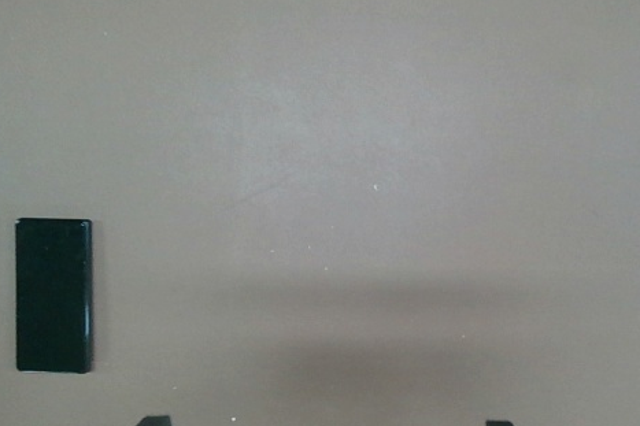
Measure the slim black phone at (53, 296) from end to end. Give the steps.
Actual size ≈ 15.5 cm
Edge pixels: (53, 219), (53, 370)
Apparent size = 370 - 219 = 151 px
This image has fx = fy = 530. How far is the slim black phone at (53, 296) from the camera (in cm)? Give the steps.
Distance = focal length · actual size / apparent size = 530 · 15.5 / 151 = 54.4 cm
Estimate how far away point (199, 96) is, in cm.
53.0
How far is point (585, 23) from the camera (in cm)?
53.9
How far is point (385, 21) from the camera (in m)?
0.531
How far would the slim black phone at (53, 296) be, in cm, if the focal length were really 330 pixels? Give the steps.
Distance = focal length · actual size / apparent size = 330 · 15.5 / 151 = 33.9 cm
